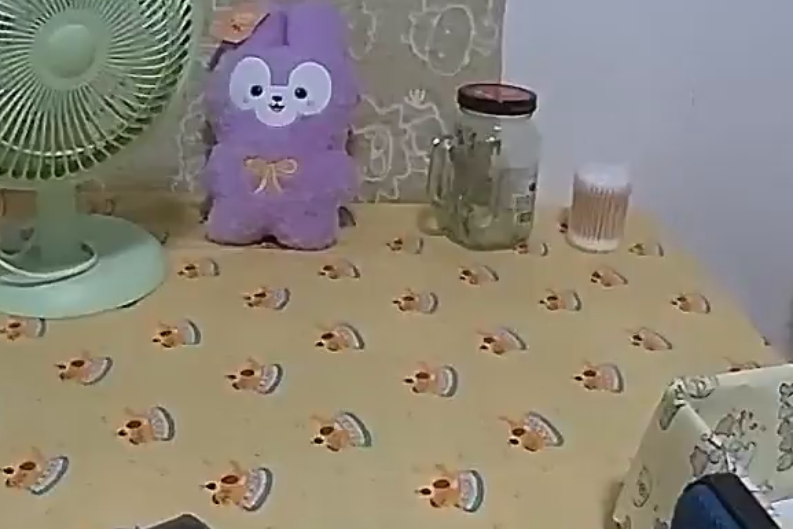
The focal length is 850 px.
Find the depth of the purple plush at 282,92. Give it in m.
0.746
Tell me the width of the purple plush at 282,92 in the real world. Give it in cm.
12.6
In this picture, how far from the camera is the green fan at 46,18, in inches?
20.3
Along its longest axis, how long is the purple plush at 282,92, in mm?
225
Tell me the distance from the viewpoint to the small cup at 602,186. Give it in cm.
75.6
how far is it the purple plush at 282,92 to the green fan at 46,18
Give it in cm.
27.2
